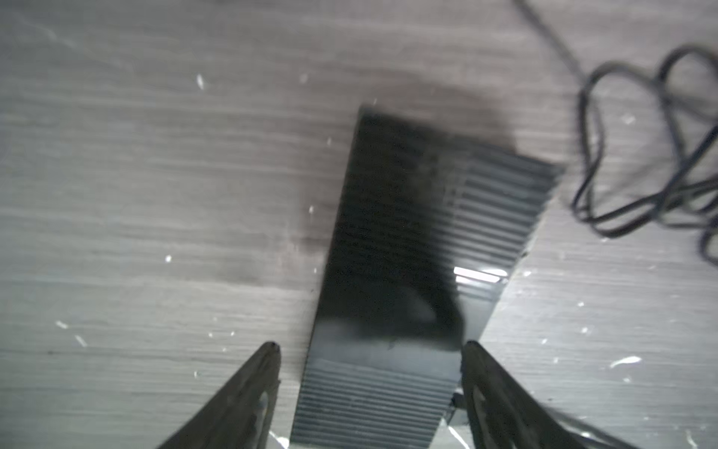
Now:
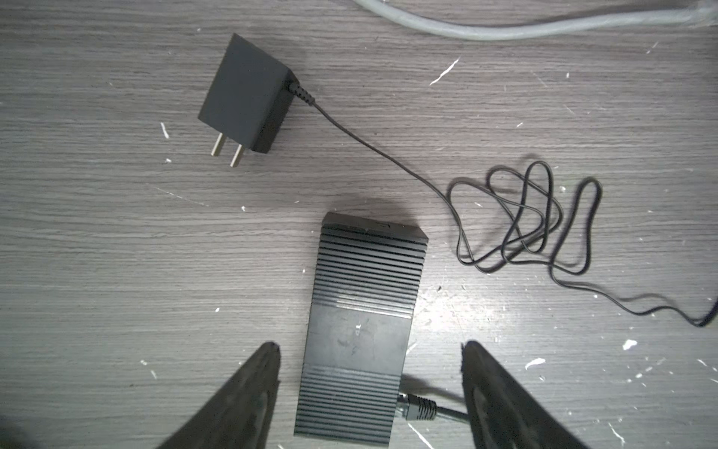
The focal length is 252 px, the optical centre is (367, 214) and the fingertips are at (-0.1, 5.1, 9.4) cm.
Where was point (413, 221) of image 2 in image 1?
[508, 140]
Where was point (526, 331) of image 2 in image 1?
[629, 323]
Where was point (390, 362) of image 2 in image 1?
[445, 362]
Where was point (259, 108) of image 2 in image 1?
out of view
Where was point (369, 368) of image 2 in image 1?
[409, 369]
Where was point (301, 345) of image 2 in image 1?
[304, 318]
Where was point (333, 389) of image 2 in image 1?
[354, 392]
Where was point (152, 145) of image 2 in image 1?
out of view
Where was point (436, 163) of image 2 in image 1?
[580, 25]
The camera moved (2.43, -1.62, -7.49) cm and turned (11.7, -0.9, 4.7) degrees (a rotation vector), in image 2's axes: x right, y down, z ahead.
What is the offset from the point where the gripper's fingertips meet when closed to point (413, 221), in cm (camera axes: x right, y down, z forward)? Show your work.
Match in image 1: (508, 140)
Lens distortion: small
Without the rotation = (508, 140) rotated by (-11.7, 0.9, -4.7) degrees = (503, 182)
Parallax in x = 503 - 413 = 90 px
Pixels from centre = 503 - 367 = 136 px
Depth = (focal length * move right - pixels from centre * move ahead) / parallax = (252 * 2.43 - 136 * (-7.49)) / 90 = (612.36 - (-1018.64)) / 90 = 1631 / 90 = 18.1 cm
Right of the camera = (x - centre x) * depth / focal length = (413 - 367) * 18.1 / 252 = 3.3 cm
Down from the camera = (y - centre y) * depth / focal length = (221 - 214) * 18.1 / 252 = 0.5 cm
From the fingertips = (right, down, depth) - fingertips = (3.3, 0.5, 18.1) - (-0.1, 5.1, 9.4) = (3.4, -4.6, 8.7) cm
Would the fingertips close on that exact spot? no
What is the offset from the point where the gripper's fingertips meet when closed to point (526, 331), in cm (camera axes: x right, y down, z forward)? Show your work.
Match in image 1: (629, 323)
Lens distortion: small
Without the rotation = (629, 323) rotated by (-11.7, 0.9, -4.7) degrees = (679, 367)
Parallax in x = 679 - 526 = 153 px
Pixels from centre = 679 - 367 = 312 px
Depth = (focal length * move right - pixels from centre * move ahead) / parallax = (252 * 2.43 - 312 * (-7.49)) / 153 = (612.36 - (-2336.88)) / 153 = 2949.24 / 153 = 19.3 cm
Right of the camera ≈ 12.2 cm
Down from the camera ≈ 8.4 cm
From the fingertips = (right, down, depth) - fingertips = (12.2, 8.4, 19.3) - (-0.1, 5.1, 9.4) = (12.3, 3.3, 9.9) cm
Would the fingertips close on that exact spot? no
